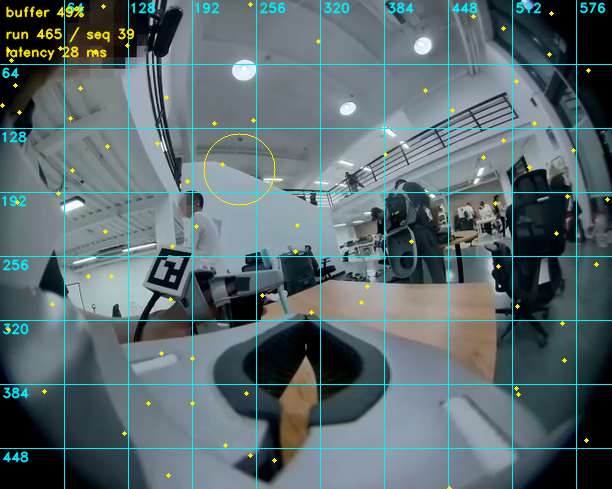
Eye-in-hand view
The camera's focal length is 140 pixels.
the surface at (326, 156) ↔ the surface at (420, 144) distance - 4.50 metres
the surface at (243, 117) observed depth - 4.02 metres
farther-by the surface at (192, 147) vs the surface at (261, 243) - 0.58 metres
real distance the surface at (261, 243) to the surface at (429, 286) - 3.11 metres
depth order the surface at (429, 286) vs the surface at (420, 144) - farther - the surface at (420, 144)
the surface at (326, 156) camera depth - 6.80 metres
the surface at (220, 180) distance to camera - 2.92 metres
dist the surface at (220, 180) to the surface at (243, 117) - 3.32 metres
